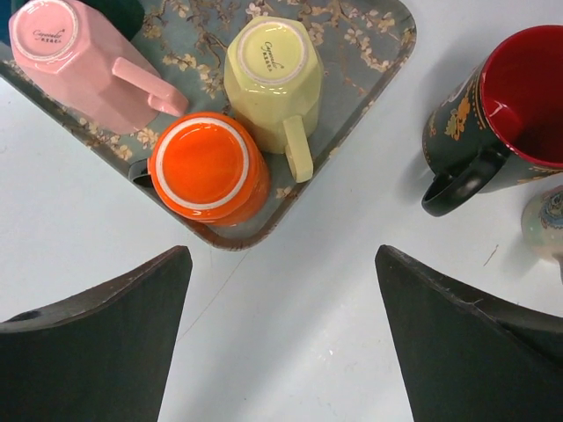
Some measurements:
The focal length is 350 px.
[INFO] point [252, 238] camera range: 13 inches
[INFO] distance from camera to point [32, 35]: 10 inches
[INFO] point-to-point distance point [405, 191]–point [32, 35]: 13 inches
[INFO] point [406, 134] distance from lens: 14 inches
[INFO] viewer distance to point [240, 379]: 13 inches
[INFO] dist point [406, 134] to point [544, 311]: 8 inches
